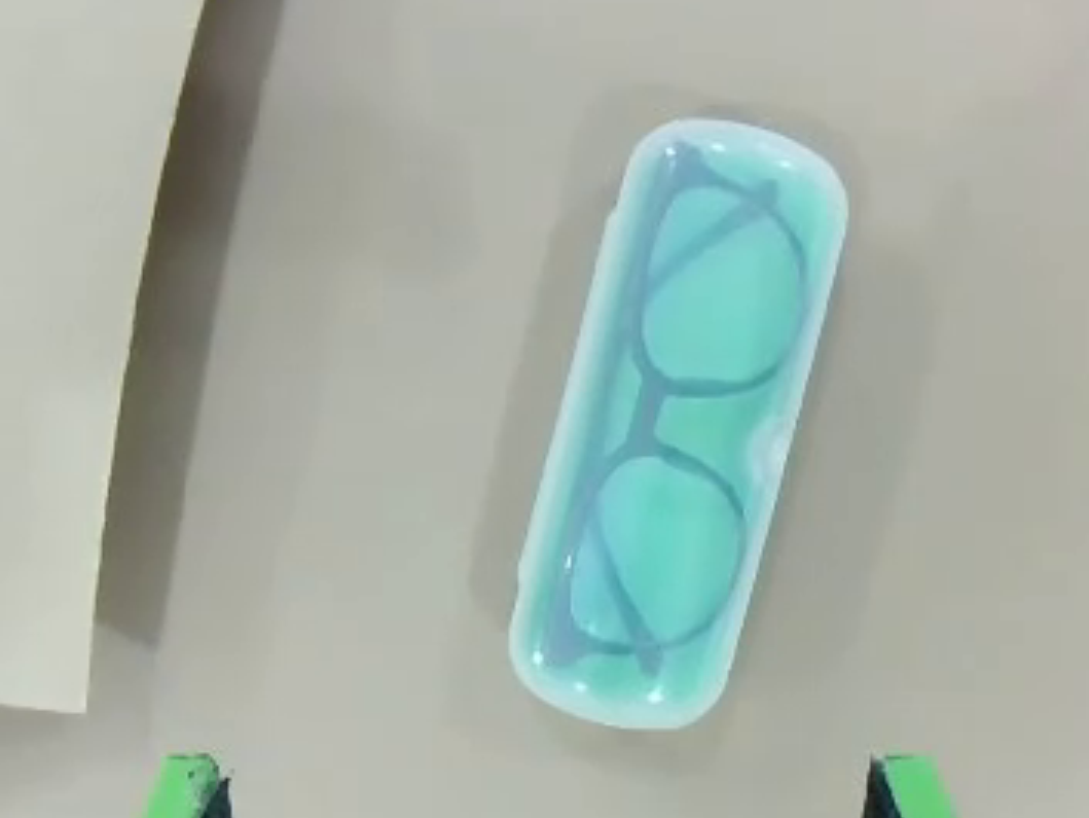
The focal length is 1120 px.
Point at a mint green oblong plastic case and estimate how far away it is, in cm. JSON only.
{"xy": [646, 541], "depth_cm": 30.2}
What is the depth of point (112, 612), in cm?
31.5
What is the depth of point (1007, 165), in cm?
30.7
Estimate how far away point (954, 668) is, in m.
0.32
